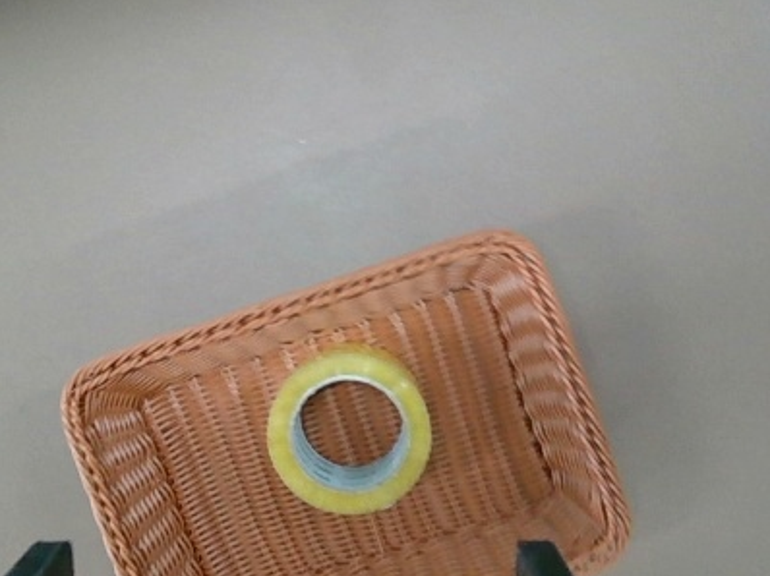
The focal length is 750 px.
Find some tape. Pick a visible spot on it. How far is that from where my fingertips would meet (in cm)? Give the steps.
Where the fingertips would meet: at (297, 558), depth ≈ 16.4 cm
Tape: at (331, 488), depth ≈ 51.8 cm
Forward = object depth - fingertip depth = 51.8 - 16.4 = 35.4 cm
Right of the fingertips ≈ 0.1 cm
Down from the fingertips ≈ 8.5 cm
Total distance = √(forward² + right² + down²) = √(35.4² + 0.1² + 8.5²) = 36.4 cm
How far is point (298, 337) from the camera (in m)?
0.550
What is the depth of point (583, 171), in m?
0.544
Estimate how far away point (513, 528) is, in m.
0.539
